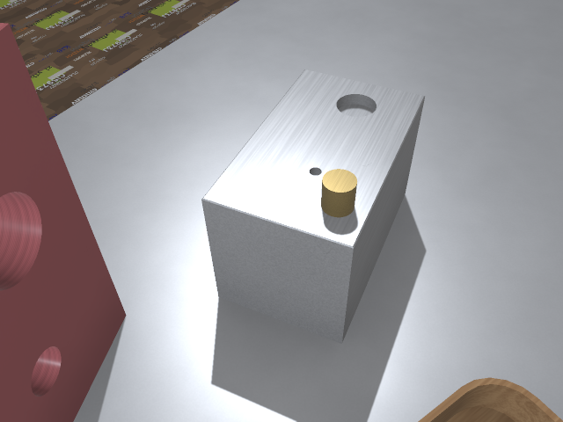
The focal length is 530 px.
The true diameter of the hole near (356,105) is 2 centimeters.
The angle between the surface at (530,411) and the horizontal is 90°.
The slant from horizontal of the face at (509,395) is 90°.
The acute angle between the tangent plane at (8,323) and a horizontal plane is 90°.
